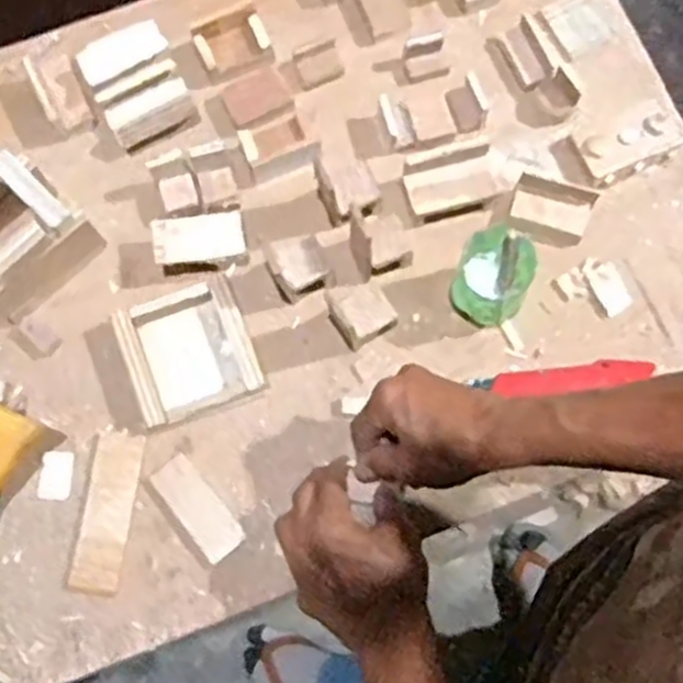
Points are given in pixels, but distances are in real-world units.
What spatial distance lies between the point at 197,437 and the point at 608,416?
323 mm

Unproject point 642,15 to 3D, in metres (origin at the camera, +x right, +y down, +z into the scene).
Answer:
(0.648, -0.700, 1.829)

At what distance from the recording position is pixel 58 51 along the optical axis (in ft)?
2.44

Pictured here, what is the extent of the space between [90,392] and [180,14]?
0.36 metres

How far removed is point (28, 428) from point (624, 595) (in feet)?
1.41

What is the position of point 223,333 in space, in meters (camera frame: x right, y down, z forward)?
(-0.094, -0.006, 0.668)

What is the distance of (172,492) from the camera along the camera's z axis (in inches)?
25.22

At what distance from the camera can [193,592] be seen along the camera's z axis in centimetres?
62.5

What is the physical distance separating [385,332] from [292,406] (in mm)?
96

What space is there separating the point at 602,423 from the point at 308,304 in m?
0.30

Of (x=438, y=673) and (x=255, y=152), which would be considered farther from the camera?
(x=255, y=152)

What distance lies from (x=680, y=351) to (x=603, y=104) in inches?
8.86

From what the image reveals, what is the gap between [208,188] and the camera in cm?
69.7

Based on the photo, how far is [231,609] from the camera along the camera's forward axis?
0.62 meters

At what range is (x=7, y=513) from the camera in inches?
25.01

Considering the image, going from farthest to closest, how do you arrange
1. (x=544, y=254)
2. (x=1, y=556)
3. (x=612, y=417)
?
(x=544, y=254)
(x=1, y=556)
(x=612, y=417)

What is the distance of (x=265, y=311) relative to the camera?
2.278 feet

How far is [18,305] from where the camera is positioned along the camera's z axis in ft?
2.23

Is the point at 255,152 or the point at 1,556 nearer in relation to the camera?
the point at 1,556

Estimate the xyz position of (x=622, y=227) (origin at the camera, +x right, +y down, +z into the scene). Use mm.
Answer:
(234, -95, 705)

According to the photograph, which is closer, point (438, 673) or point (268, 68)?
point (438, 673)

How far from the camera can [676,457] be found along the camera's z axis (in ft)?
1.47

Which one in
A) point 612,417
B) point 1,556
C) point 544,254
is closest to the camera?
point 612,417
